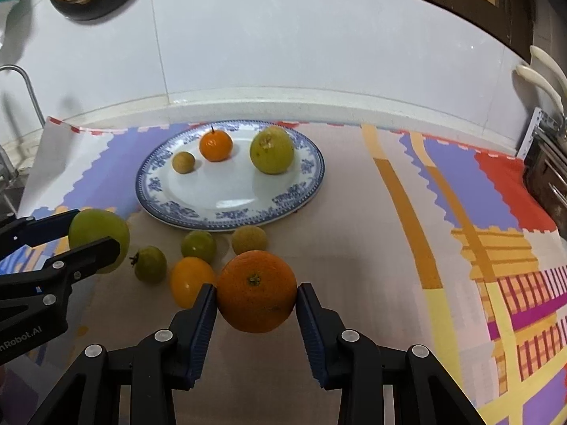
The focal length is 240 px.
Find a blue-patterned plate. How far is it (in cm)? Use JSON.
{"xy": [227, 195], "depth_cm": 25.1}
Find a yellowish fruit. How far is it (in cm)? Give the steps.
Pixel: (249, 238)
Opposite edges: (231, 242), (266, 235)
Apparent span = √((266 - 231)² + (242 - 235)²) = 36 px
True span ≈ 2.8 cm
Depth = focal length · true span / apparent span = 240 · 2.8 / 36 = 18.7 cm
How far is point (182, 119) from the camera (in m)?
0.366
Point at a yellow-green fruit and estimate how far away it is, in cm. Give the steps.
Pixel: (271, 152)
Opposite edges: (256, 135), (288, 167)
Apparent span = √((288 - 256)² + (167 - 135)²) = 45 px
True span ≈ 4.8 cm
Depth = focal length · true span / apparent span = 240 · 4.8 / 45 = 25.6 cm
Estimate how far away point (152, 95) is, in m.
0.349
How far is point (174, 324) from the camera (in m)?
0.085
